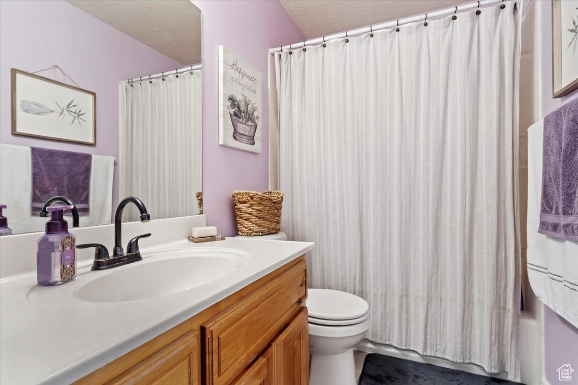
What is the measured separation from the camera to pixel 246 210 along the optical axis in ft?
5.00

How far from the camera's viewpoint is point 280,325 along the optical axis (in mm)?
908

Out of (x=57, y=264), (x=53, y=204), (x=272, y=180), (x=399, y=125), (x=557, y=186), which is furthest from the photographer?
(x=272, y=180)

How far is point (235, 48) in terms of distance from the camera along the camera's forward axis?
63.7 inches

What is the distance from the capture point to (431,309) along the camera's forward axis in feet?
5.51

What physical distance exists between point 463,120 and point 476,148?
0.59ft

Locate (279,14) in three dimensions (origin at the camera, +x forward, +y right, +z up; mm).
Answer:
(2086, -75, 1349)

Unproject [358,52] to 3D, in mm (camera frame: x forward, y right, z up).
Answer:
(1825, 460, 929)

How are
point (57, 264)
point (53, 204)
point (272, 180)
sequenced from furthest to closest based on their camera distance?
point (272, 180)
point (53, 204)
point (57, 264)

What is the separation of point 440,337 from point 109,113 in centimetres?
204

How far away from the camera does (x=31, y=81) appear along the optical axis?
746 mm

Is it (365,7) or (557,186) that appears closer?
(557,186)

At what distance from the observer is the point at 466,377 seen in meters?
1.60

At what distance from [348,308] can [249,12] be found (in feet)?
6.08

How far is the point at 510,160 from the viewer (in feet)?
4.98

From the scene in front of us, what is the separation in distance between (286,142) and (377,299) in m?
1.24

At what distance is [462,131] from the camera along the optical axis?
1.61m

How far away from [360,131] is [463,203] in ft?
2.46

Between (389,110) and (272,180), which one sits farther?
(272,180)

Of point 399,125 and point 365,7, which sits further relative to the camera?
point 365,7

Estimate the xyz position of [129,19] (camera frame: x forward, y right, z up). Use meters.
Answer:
(1.01, -0.59, 0.64)

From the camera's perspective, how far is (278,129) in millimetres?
2109

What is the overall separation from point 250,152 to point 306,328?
110cm
